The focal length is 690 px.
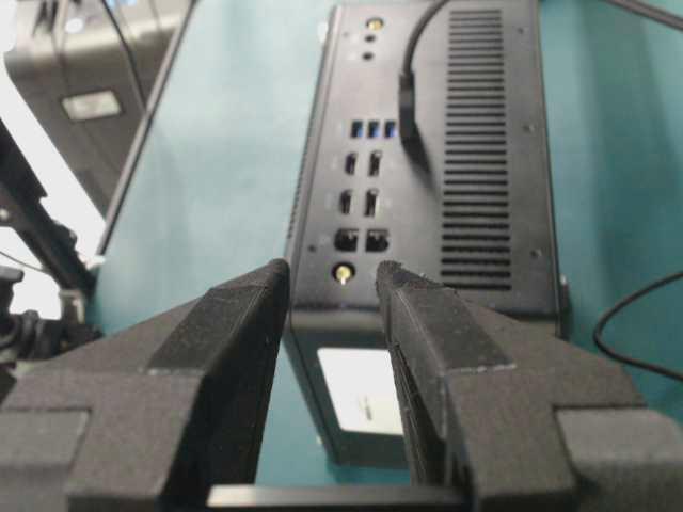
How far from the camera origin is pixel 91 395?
7.8 cm

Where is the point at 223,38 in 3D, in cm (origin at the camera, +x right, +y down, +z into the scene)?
(-11.4, -22.7, 69.2)

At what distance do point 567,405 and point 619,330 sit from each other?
1.306ft

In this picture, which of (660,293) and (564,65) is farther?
(564,65)

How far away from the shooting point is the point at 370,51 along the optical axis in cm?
37.3

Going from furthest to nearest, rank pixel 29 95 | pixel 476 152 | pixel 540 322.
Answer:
pixel 29 95, pixel 476 152, pixel 540 322

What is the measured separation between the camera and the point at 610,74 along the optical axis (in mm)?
585

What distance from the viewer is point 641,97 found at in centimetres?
56.5

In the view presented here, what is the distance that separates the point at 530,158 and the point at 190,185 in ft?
1.111

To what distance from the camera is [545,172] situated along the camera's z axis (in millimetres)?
311

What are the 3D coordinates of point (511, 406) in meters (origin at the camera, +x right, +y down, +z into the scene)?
(0.019, 0.015, 0.076)

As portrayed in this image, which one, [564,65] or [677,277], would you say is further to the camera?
[564,65]

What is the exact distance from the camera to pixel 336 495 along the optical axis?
2.84 inches

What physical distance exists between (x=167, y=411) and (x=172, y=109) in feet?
1.983

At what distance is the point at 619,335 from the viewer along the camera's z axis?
1.440ft

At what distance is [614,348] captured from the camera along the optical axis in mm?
434

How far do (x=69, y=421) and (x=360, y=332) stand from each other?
22.3 cm

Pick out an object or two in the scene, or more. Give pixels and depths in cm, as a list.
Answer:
- box (427, 213): 30.7 cm
- dark case (86, 75): 113.6 cm
